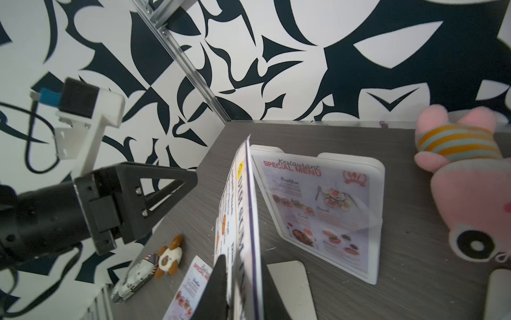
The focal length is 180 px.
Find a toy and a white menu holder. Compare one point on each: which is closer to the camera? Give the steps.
Toy: at (171, 254), depth ≈ 47.9 cm
White menu holder: at (323, 192), depth ≈ 21.6 cm
Comparison: 21.6 < 47.9
Closer: white menu holder
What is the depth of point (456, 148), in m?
0.258
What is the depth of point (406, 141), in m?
0.362
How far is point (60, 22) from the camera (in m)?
0.449
